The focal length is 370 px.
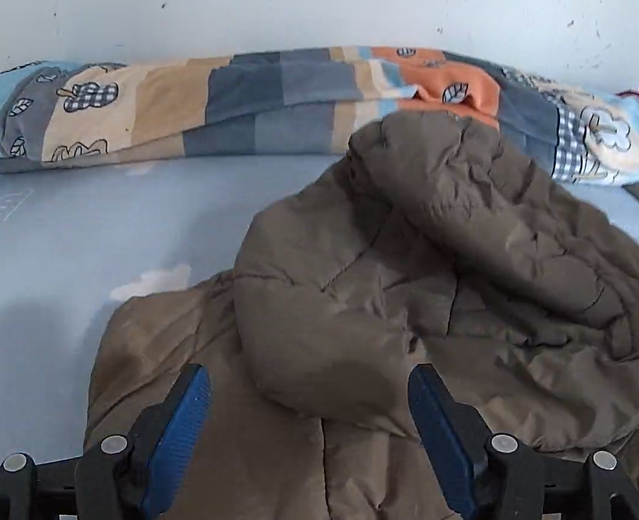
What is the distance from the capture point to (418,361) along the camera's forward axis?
144mm

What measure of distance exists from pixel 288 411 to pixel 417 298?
0.259 ft

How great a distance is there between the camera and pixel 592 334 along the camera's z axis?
13.6 centimetres

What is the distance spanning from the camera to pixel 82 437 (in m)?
0.189

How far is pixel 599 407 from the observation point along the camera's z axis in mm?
118

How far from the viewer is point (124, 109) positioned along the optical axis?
47.5cm

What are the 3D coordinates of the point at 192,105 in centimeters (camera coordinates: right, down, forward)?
(-18.5, -23.0, 48.8)

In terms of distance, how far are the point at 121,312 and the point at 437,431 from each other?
19.7cm

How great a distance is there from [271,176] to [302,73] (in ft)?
0.586

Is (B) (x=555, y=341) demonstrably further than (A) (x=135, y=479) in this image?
Yes

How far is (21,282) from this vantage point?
301mm

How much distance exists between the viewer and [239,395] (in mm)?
157

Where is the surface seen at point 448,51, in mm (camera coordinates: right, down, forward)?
(351, -567, 843)

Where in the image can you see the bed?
[13, 293]

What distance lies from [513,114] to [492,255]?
492mm

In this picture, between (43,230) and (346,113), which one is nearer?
(43,230)

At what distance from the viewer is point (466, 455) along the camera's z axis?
69mm

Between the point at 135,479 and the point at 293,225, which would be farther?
the point at 293,225

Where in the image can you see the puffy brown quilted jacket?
(432,328)
